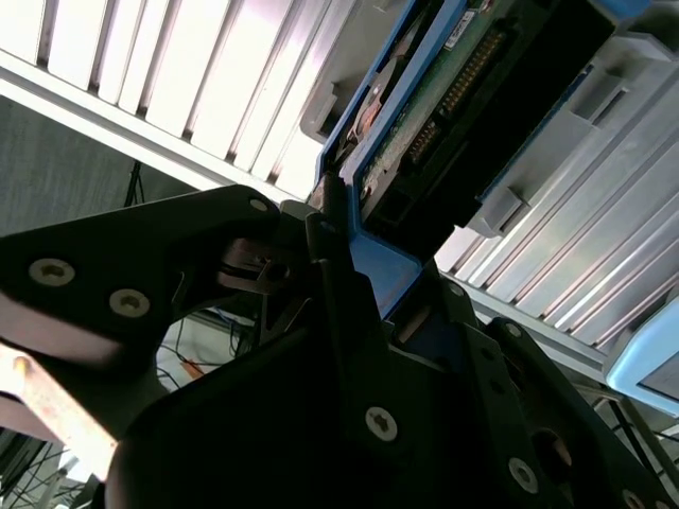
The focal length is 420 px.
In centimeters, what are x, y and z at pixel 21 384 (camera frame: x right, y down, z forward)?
(-5.4, 2.3, 7.1)

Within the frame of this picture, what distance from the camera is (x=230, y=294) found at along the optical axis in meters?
0.110

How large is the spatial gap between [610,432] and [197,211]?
111 mm

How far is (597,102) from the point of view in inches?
12.10

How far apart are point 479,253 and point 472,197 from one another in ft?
0.984

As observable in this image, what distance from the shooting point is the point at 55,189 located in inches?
50.08

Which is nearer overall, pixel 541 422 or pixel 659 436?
pixel 541 422

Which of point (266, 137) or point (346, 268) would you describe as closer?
point (346, 268)

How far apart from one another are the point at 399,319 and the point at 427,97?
0.069 meters

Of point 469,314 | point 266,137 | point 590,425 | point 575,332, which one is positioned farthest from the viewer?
point 575,332

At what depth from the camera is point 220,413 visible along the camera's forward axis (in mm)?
64

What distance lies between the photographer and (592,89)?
31.6cm

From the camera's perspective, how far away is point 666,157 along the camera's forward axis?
352 millimetres

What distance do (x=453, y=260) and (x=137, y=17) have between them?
1.099 feet

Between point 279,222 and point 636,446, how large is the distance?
1843 mm

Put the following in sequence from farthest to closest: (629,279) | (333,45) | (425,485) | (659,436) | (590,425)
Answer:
(659,436)
(629,279)
(333,45)
(590,425)
(425,485)

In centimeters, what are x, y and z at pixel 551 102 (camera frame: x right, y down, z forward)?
(5.5, -3.8, 10.7)

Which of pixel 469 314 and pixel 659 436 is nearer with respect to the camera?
pixel 469 314

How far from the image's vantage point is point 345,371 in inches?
2.91

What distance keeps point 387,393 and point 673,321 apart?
44.4 cm

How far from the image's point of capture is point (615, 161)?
355 millimetres

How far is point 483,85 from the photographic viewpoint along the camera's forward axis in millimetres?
108

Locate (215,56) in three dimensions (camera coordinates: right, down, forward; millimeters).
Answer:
(-94, -150, 322)
